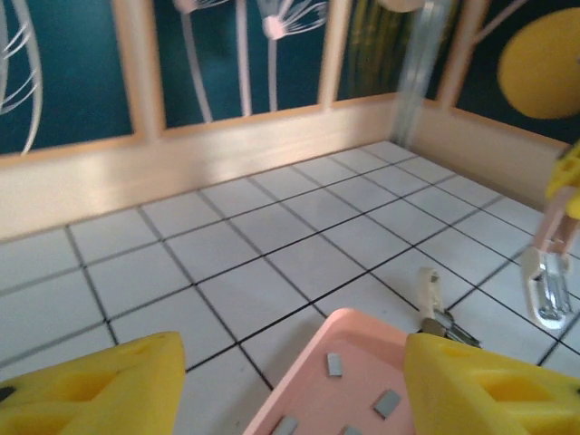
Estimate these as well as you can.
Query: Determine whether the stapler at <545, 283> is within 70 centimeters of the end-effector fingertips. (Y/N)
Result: Y
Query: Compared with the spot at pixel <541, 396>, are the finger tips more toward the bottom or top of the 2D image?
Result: top
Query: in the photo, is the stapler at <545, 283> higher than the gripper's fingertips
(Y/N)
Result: Y
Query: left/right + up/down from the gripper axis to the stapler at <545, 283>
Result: right: 20.5 centimeters, down: 10.1 centimeters
